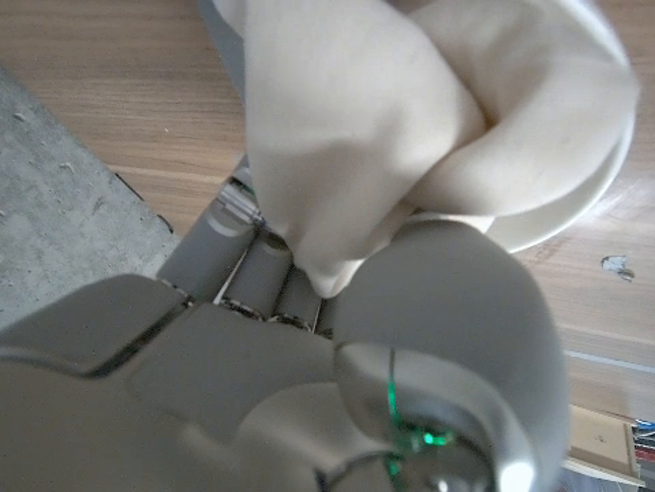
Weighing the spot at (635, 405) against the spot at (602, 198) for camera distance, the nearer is the spot at (602, 198).
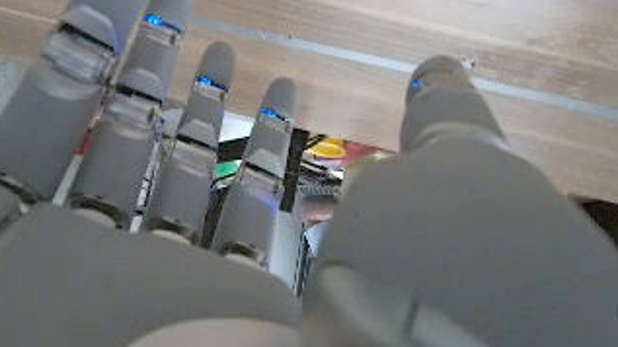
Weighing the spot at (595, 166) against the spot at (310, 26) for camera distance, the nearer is the spot at (310, 26).
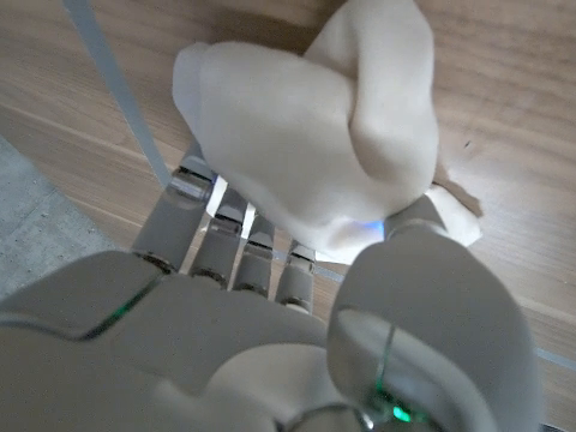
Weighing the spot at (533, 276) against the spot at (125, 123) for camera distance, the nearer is the spot at (533, 276).
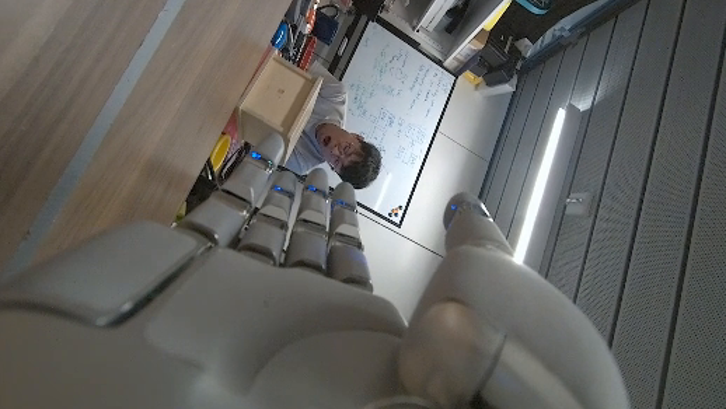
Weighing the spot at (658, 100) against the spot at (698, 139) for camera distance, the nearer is the spot at (698, 139).
